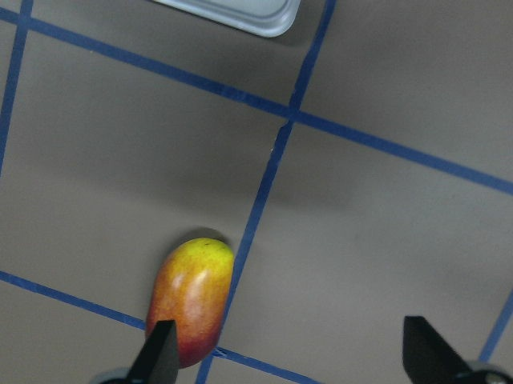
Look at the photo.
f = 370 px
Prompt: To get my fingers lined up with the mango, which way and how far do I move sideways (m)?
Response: 0.066 left

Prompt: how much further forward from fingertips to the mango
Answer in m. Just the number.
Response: 0.126

